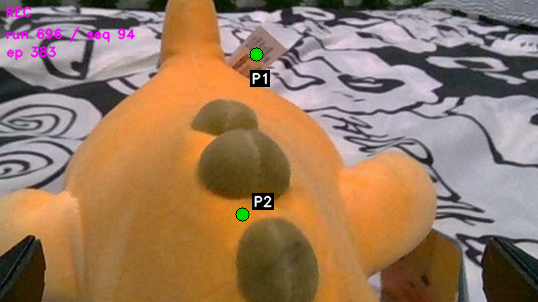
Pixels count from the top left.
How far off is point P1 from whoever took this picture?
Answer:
0.295 m
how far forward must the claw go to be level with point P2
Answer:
0.018 m
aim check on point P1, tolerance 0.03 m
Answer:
no
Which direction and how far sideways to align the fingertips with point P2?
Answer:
left: 0.002 m
